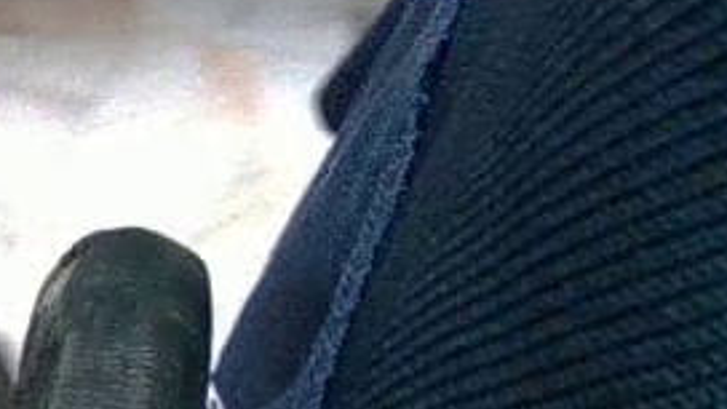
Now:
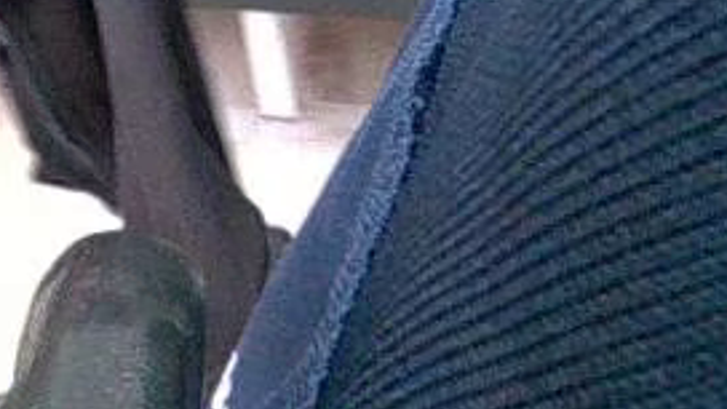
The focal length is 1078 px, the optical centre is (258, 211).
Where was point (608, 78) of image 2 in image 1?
on the gripper
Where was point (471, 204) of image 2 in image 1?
on the gripper
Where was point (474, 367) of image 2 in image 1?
on the gripper
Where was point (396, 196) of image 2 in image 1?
on the gripper
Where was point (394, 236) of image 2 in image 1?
on the gripper
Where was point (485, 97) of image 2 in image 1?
on the gripper
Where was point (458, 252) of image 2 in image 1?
on the gripper
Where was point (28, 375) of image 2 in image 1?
on the gripper
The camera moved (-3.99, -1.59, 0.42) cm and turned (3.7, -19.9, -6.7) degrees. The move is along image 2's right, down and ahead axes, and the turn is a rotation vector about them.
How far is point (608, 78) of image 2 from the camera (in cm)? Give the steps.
Match in image 1: it moves with the camera, so can't triangulate
Depth ≈ 5.8 cm
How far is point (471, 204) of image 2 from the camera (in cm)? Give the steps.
Match in image 1: it moves with the camera, so can't triangulate
Depth ≈ 6.2 cm
